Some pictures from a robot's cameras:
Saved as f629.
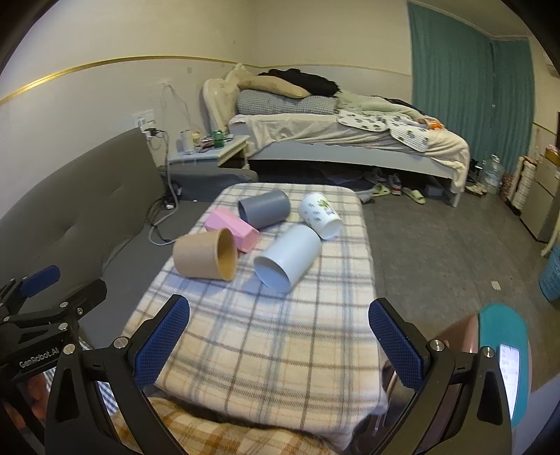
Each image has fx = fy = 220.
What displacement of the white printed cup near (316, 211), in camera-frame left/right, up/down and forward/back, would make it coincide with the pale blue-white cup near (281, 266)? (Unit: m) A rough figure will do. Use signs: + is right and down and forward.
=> -0.07, +0.09, -0.12
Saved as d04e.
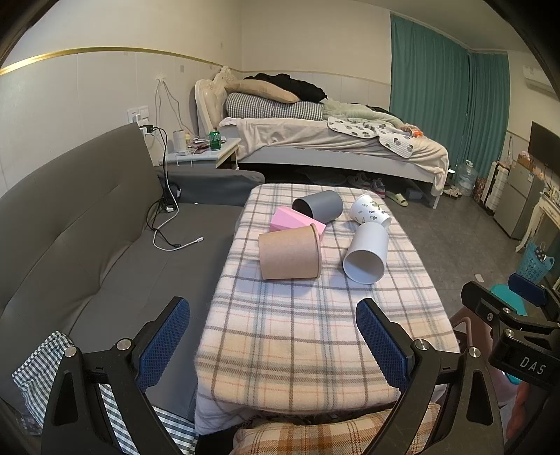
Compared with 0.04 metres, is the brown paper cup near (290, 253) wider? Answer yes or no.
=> yes
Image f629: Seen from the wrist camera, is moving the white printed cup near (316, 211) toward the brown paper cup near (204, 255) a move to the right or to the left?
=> left
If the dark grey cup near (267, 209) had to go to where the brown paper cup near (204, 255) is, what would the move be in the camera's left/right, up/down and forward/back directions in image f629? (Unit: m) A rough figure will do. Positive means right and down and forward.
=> -0.09, +0.08, -0.13
